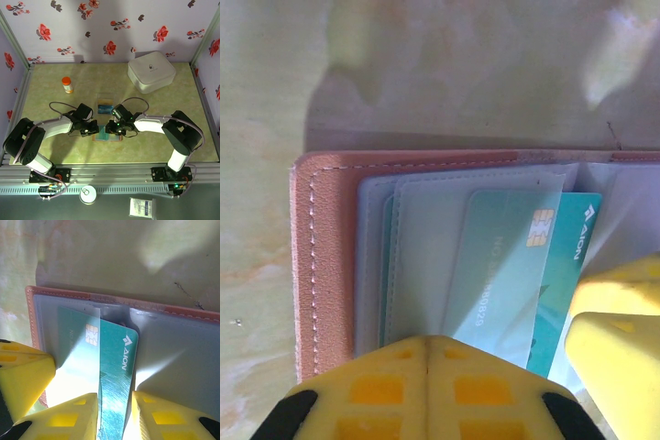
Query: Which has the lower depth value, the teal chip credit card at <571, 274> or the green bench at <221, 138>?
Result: green bench
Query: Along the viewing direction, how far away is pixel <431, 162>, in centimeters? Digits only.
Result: 8.3
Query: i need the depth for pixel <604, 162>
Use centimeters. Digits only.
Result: 12.1
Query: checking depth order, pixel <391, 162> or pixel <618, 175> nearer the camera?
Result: pixel <391, 162>
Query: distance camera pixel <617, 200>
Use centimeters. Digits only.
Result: 12.5
